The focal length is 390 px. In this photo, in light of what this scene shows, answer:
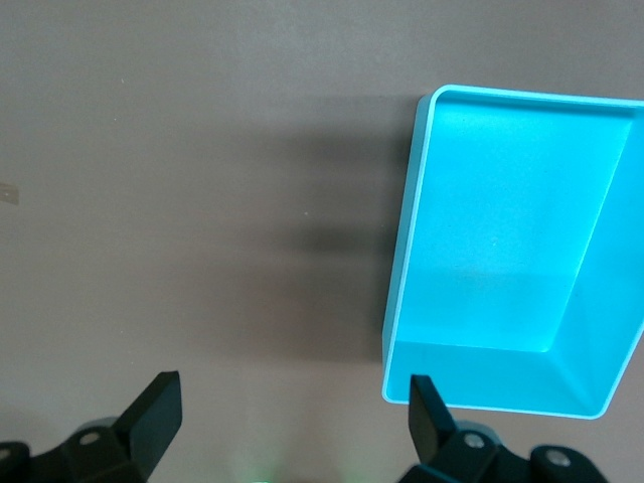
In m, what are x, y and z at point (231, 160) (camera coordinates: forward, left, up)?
(0.426, 0.101, 0.090)

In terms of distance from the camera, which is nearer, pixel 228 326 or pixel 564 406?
pixel 564 406

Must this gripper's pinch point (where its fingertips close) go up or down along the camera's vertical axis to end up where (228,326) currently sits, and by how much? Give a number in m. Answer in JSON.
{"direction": "down", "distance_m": 0.050}

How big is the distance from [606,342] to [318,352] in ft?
1.08

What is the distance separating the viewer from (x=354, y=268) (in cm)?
46.9

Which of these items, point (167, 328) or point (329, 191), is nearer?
point (329, 191)

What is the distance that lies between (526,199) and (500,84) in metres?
0.13

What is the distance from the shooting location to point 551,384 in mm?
448

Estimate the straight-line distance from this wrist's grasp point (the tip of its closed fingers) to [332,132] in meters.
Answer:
0.30

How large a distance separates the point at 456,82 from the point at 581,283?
275mm

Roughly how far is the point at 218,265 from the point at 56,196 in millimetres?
202

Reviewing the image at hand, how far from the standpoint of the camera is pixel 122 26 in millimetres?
380

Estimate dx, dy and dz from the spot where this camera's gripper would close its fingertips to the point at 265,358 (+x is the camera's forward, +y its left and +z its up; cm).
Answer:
(36.4, 7.0, -9.7)

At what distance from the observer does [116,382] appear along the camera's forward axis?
1.821 feet

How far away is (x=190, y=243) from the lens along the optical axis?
1.528 ft

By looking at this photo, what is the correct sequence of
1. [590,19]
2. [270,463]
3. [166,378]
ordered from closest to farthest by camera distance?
1. [166,378]
2. [590,19]
3. [270,463]

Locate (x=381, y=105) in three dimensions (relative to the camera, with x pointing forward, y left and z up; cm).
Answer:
(39.8, -5.9, 14.1)

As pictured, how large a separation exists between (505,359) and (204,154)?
43.6cm

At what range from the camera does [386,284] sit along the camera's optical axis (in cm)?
47.6

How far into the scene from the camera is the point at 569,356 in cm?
46.1

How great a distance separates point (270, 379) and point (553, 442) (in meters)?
0.42

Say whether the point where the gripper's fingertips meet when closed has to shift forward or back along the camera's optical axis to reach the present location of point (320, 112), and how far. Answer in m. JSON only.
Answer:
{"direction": "forward", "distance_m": 0.239}

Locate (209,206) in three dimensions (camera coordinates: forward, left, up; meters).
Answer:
(0.447, 0.132, 0.042)

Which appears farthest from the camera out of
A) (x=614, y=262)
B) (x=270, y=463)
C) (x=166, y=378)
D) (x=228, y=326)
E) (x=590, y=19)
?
(x=270, y=463)

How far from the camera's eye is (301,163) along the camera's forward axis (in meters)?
0.42

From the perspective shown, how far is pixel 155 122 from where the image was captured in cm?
41.3
